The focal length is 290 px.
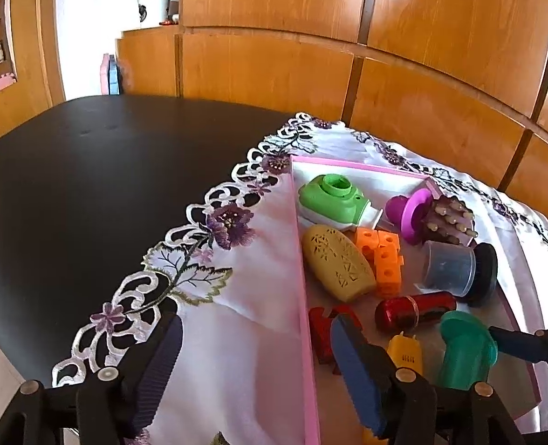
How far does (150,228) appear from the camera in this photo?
24.9 cm

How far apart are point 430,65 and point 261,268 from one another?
46.9 cm

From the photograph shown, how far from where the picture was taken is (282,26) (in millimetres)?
446

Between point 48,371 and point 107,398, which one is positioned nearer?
point 107,398

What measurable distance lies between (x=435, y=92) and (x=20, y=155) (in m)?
0.771

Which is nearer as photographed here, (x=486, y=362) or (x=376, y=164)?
(x=486, y=362)

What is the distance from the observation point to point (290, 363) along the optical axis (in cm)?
16.4

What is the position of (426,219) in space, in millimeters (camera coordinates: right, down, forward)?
(144, -5, 243)

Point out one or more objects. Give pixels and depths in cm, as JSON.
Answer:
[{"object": "dark table", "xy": [81, 196], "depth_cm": 27.9}, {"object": "embroidered cloth", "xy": [239, 289], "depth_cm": 20.5}]

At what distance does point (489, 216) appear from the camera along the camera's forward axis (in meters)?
0.346

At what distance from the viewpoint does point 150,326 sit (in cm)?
17.3

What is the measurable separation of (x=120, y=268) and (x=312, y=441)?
0.624 feet

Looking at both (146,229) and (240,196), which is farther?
(240,196)

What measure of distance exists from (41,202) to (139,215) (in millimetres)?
151

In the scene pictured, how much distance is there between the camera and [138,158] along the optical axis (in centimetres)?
35.1

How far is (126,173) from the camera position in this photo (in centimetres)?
31.9

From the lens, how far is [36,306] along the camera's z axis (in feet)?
0.546

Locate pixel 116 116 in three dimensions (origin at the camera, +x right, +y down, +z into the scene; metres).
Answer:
(-0.306, -0.216, 0.478)
